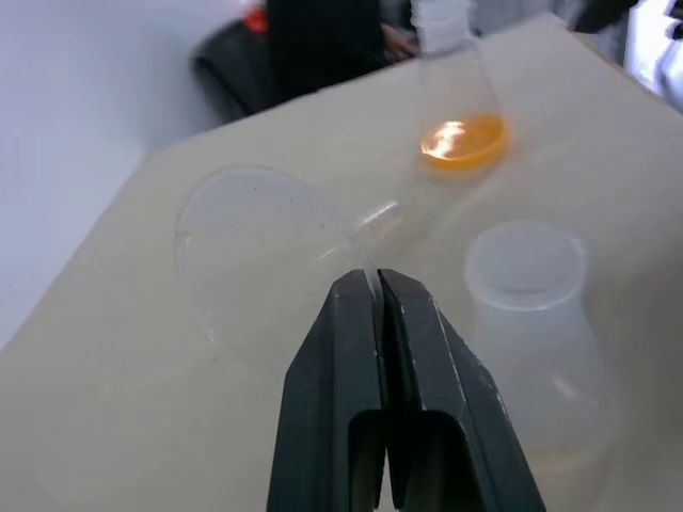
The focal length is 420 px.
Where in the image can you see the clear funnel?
(266, 240)

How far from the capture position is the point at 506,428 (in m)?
0.059

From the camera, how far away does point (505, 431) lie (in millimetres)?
58

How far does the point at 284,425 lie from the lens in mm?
59

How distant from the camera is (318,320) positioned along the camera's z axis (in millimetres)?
74

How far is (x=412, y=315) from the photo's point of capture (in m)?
0.071

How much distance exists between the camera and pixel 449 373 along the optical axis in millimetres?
62
